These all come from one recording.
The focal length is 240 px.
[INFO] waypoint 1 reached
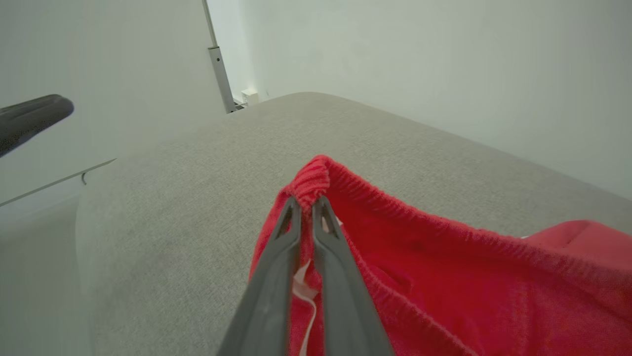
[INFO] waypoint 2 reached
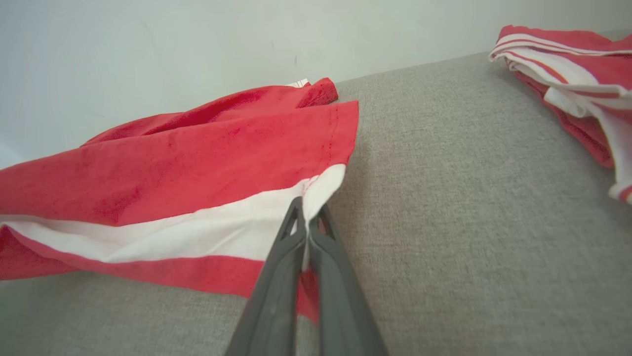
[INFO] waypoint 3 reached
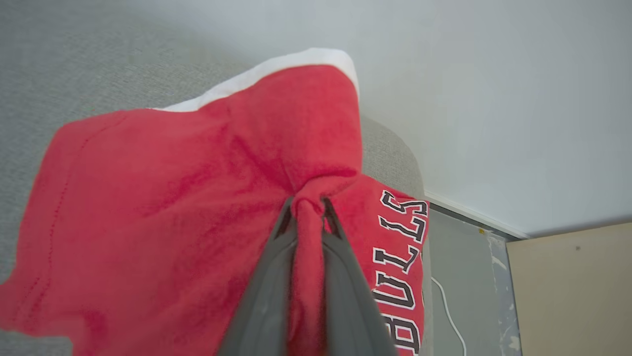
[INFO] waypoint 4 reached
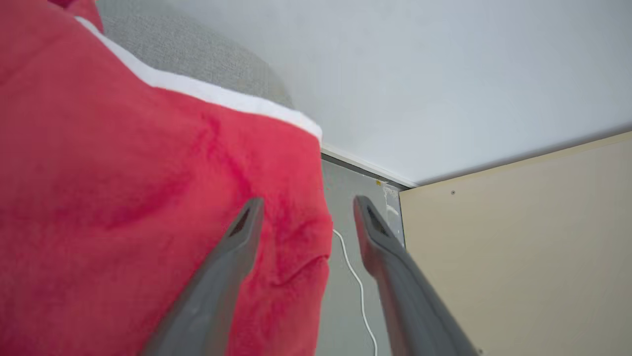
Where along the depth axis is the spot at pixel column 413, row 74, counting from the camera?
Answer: 41 cm
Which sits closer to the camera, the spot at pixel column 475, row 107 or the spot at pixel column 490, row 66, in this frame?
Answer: the spot at pixel column 490, row 66
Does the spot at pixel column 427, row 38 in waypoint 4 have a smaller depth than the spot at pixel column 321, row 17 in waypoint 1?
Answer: yes
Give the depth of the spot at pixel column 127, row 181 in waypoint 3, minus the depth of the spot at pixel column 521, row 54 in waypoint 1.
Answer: -21 cm
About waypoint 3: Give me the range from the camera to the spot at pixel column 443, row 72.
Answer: 36 cm
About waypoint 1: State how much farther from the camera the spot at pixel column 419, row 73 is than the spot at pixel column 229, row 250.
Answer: 31 cm
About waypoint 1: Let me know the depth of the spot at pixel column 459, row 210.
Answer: 20 cm
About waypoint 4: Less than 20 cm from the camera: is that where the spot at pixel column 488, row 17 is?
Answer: no
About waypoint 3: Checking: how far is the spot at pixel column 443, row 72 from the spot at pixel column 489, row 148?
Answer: 20 cm
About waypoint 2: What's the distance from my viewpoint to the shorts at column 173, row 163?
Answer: 17 cm
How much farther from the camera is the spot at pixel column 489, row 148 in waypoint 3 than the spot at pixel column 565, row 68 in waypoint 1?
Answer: 11 cm
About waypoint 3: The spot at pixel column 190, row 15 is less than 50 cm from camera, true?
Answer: yes
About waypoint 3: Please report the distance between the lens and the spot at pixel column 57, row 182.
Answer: 16 cm
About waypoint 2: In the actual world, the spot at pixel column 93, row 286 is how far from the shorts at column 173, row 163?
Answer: 10 cm
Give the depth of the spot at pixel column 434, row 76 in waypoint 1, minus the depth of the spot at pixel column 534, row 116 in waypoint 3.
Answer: 12 cm
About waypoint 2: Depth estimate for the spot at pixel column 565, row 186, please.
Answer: 12 cm
